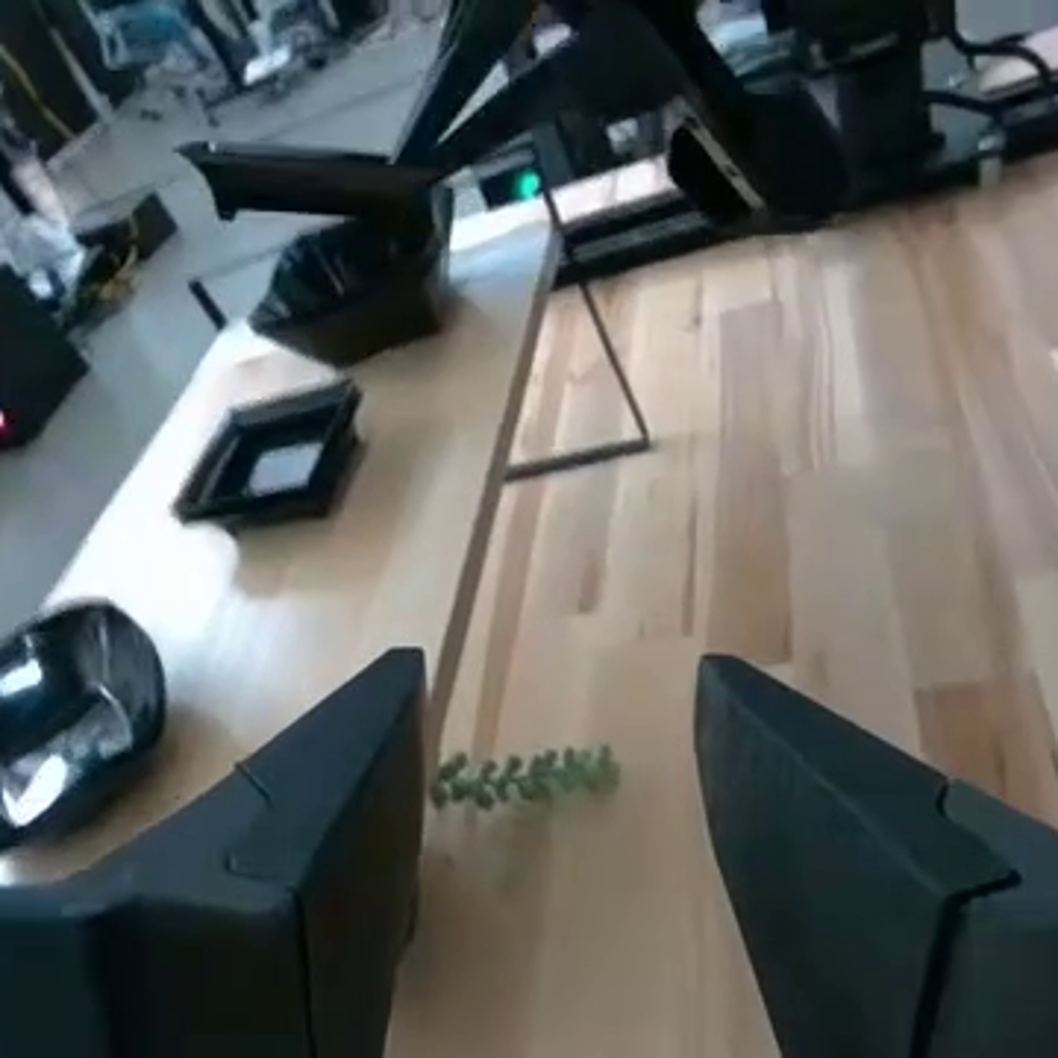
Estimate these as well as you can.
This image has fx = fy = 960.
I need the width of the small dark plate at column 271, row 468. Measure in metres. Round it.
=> 0.07 m
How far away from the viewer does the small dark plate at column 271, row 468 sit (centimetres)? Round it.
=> 37 cm
